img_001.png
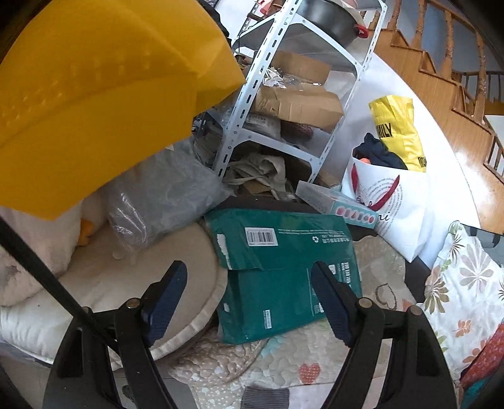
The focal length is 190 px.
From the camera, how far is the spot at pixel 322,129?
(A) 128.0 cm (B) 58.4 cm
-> B
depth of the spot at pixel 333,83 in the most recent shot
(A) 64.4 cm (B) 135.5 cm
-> A
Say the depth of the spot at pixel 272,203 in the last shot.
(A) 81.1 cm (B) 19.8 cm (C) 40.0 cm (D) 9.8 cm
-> C
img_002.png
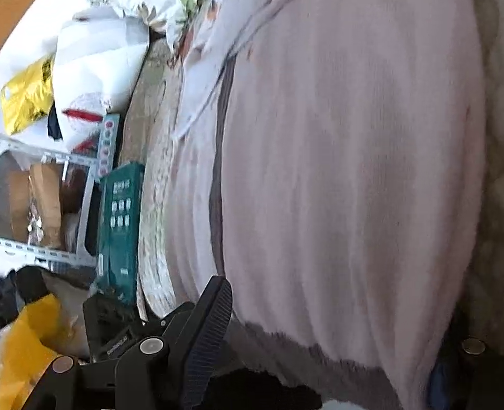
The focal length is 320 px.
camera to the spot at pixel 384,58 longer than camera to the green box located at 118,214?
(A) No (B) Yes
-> A
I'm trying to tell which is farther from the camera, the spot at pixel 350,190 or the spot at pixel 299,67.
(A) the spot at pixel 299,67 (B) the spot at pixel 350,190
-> A
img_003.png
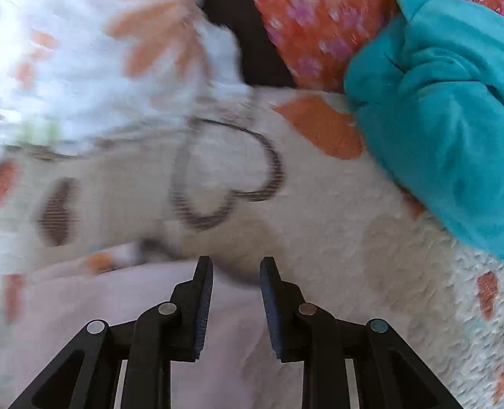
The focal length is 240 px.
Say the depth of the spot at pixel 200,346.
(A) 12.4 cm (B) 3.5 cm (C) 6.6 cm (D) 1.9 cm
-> C
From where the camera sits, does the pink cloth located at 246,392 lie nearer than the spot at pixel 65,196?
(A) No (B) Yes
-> B
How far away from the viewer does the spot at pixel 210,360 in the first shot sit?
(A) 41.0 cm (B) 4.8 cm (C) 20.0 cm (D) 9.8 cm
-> C
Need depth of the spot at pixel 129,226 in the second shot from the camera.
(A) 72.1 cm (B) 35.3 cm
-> A
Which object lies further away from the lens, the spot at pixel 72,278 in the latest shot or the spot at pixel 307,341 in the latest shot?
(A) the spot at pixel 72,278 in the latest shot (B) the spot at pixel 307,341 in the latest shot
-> A
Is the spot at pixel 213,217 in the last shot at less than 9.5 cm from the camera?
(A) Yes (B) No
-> B
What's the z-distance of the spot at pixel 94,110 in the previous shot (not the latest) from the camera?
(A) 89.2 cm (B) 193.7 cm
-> A
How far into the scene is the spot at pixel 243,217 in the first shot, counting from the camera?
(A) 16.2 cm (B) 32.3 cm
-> B
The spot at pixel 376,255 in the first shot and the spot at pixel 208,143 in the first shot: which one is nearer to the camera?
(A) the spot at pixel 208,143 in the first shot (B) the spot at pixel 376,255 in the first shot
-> B
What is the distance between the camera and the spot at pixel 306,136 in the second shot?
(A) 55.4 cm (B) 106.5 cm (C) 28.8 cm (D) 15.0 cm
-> D
